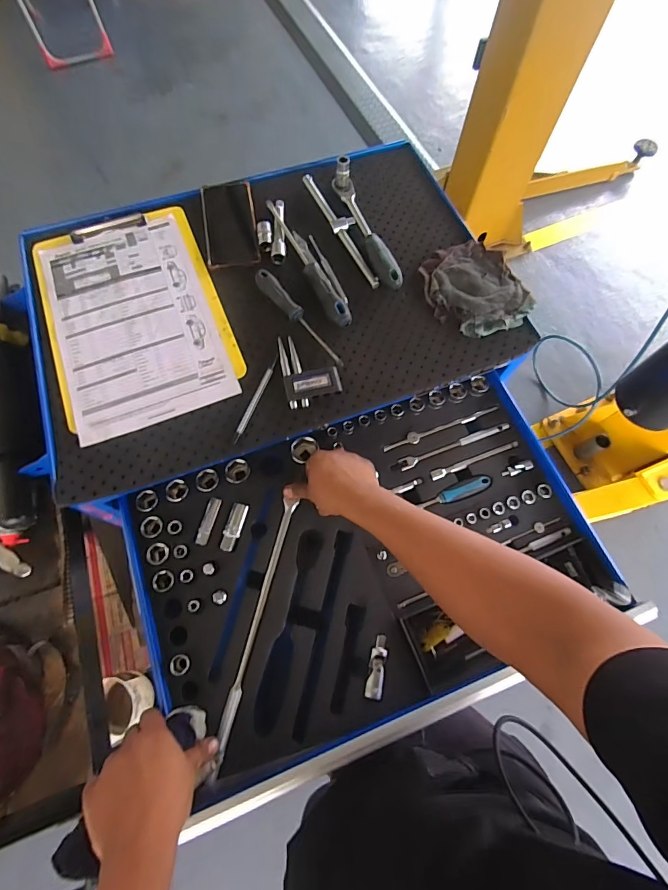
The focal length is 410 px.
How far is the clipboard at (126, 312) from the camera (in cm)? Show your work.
Opposite edges: (101, 223), (164, 420)
Physical size across the line of sight ≈ 30.2 cm
Apparent size = sqrt((164 - 101)^2 + (420 - 223)^2) = 207 px
Distance = focal length * physical size / apparent size = 410 * 30.2 / 207 = 59.8 cm
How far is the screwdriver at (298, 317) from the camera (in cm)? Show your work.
Opposite edges: (257, 271), (340, 367)
Physical size across the line of sight ≈ 18.1 cm
Apparent size = sqrt((340 - 257)^2 + (367 - 271)^2) = 127 px
Distance = focal length * physical size / apparent size = 410 * 18.1 / 127 = 58.4 cm
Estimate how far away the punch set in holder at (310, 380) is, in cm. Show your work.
Opposite edges: (290, 336), (305, 408)
Physical size across the line of sight ≈ 10.1 cm
Apparent size = sqrt((305 - 290)^2 + (408 - 336)^2) = 74 px
Distance = focal length * physical size / apparent size = 410 * 10.1 / 74 = 56.0 cm
